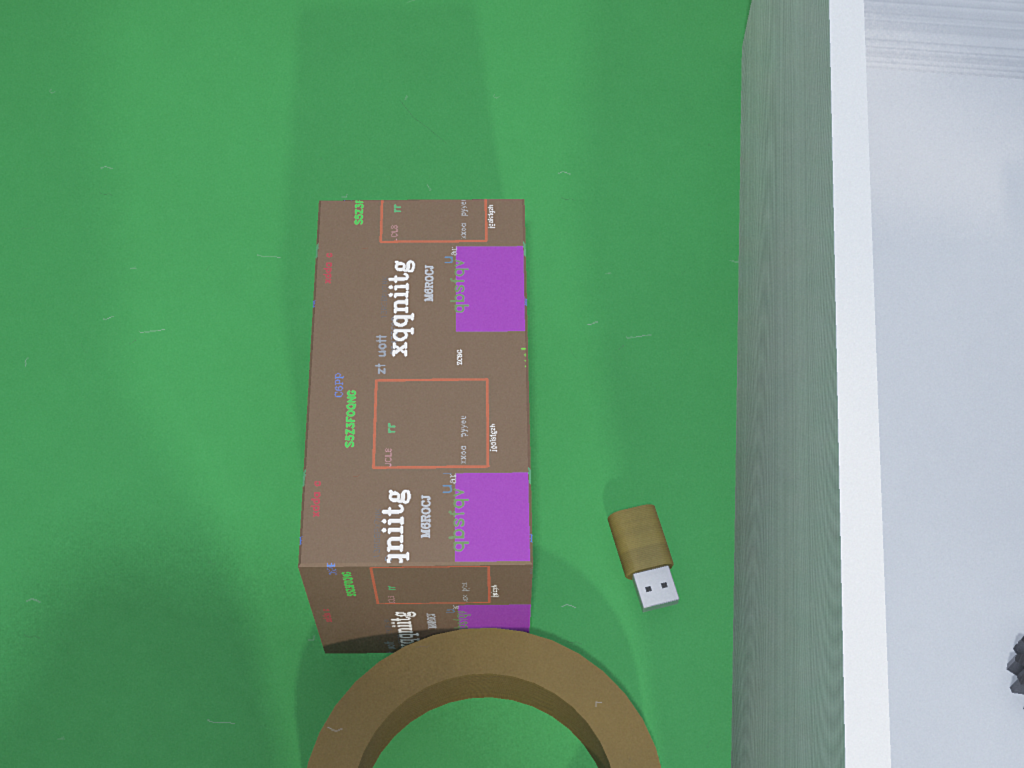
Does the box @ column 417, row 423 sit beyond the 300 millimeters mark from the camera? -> yes
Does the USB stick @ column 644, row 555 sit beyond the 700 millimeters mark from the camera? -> no
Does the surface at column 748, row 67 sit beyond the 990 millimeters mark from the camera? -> no
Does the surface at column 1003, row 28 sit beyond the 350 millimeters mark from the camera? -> yes
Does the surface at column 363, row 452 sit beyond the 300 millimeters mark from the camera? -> yes
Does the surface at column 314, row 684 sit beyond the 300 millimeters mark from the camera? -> yes
